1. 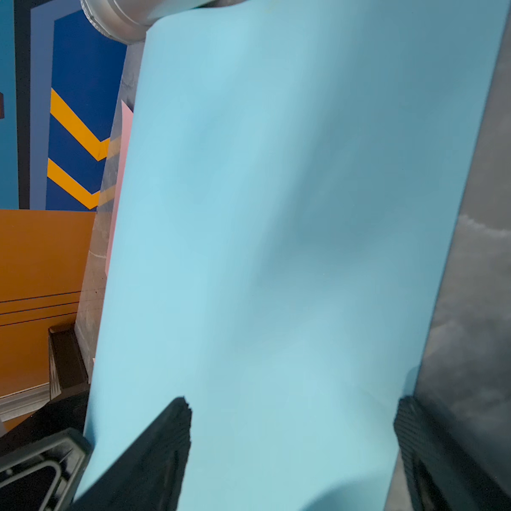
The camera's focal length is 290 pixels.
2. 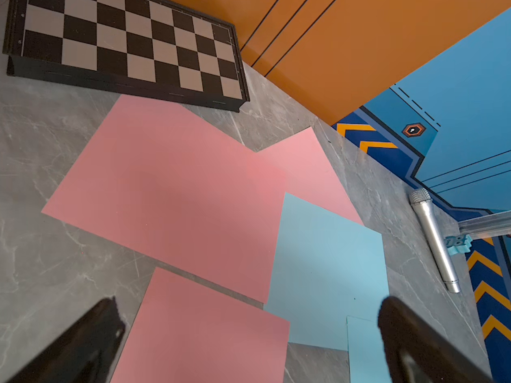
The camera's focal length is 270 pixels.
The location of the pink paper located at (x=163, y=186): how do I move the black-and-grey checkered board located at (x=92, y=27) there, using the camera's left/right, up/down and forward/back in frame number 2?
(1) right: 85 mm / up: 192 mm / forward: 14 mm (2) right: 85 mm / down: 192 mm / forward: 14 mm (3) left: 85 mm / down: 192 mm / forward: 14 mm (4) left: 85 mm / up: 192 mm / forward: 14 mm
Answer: 2
